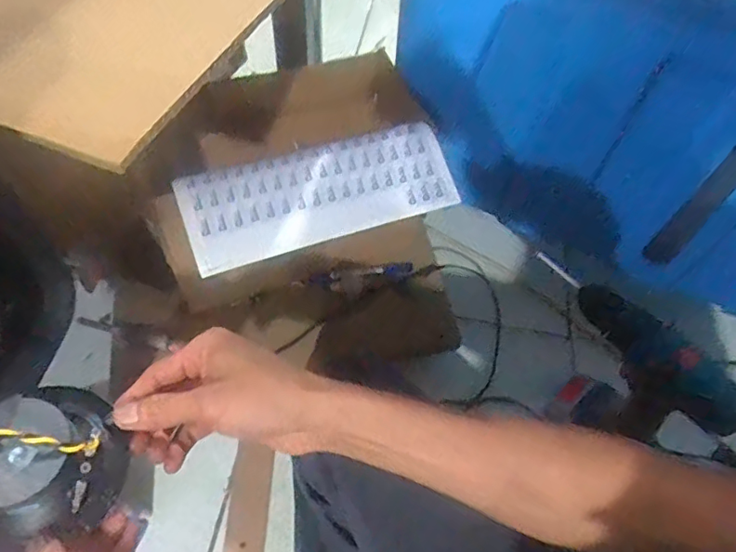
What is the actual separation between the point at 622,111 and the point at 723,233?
0.817ft

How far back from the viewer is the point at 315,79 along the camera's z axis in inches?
27.68

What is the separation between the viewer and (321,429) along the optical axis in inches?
13.40

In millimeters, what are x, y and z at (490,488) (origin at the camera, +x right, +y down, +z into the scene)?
(78, 135, 350)

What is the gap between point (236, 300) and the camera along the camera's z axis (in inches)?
26.23

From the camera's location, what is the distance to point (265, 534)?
0.60 m

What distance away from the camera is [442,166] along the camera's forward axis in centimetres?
54.8

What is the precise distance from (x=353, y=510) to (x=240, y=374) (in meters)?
0.19

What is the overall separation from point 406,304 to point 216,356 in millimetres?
366

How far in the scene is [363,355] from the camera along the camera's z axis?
2.221 ft

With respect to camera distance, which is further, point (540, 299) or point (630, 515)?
point (540, 299)

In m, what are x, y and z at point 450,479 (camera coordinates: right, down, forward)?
(0.053, 0.131, 0.354)

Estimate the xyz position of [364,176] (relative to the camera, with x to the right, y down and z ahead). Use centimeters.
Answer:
(-0.3, -9.7, 53.1)

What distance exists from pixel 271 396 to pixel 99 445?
0.10 meters

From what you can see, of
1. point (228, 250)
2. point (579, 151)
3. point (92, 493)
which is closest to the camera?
point (92, 493)

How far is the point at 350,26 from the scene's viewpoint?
121.7 centimetres

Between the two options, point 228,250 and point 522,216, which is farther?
point 522,216

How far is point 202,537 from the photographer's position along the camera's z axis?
0.61 meters

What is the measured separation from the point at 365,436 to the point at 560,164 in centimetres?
38.3

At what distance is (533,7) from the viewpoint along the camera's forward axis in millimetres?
532

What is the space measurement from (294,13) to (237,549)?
658 mm

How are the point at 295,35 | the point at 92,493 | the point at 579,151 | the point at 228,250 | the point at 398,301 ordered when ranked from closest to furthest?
the point at 92,493 → the point at 228,250 → the point at 579,151 → the point at 398,301 → the point at 295,35

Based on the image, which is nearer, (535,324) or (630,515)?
(630,515)
